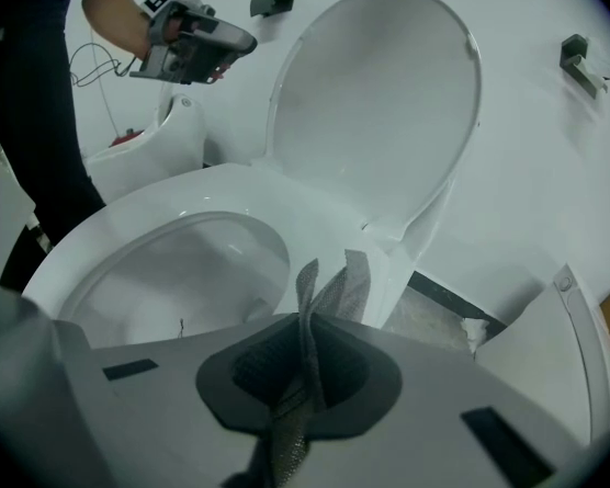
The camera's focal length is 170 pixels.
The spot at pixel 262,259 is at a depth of 367 mm.
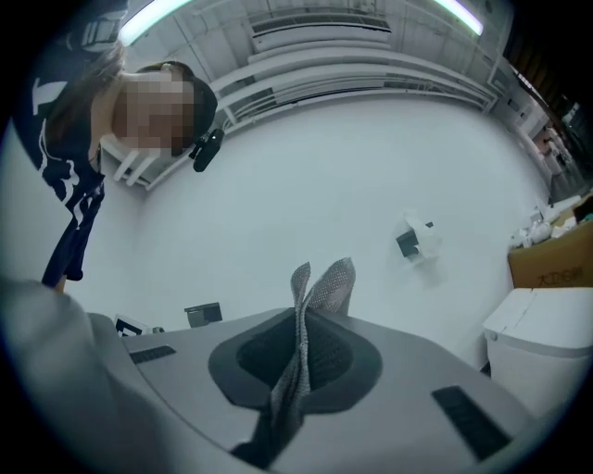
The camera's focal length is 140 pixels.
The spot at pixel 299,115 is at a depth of 1097 mm.
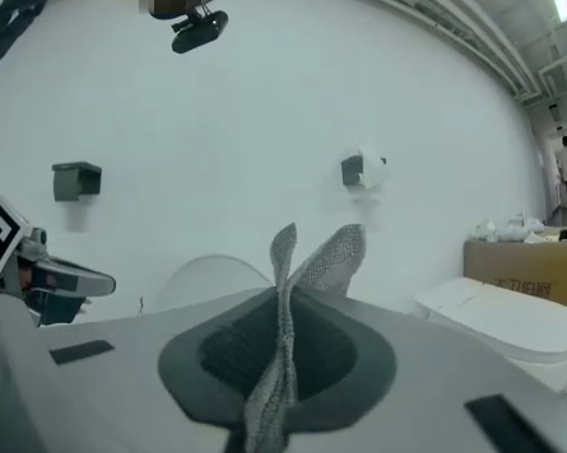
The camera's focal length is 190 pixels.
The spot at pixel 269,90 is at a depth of 713 mm.
